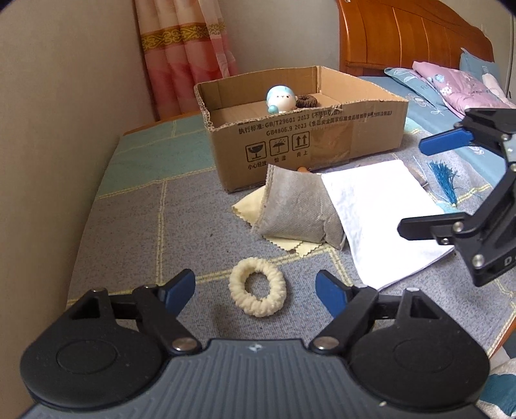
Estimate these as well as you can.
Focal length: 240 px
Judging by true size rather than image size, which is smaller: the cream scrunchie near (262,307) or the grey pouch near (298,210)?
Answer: cream scrunchie
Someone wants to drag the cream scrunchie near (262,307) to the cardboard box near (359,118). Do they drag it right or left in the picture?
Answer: right
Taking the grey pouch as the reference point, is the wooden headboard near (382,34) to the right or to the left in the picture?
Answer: right
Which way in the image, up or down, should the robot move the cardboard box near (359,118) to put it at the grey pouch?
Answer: down
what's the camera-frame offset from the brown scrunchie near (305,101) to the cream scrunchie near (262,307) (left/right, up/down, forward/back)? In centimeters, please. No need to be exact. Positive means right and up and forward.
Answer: (-8, -25, -21)
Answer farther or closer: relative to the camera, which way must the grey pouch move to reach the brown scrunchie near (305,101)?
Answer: farther
